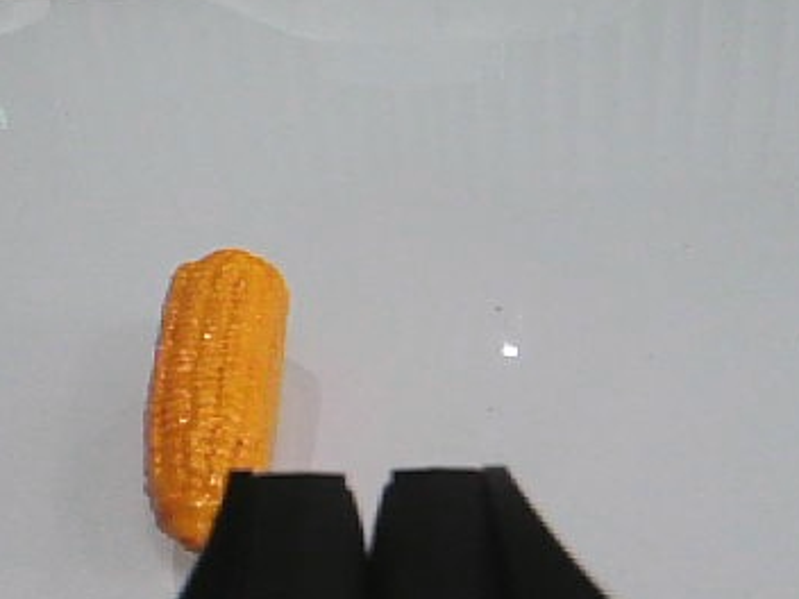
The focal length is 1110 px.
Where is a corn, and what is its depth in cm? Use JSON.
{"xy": [214, 391], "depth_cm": 35.9}
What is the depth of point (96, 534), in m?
0.360
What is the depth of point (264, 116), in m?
0.648
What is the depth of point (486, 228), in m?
0.513
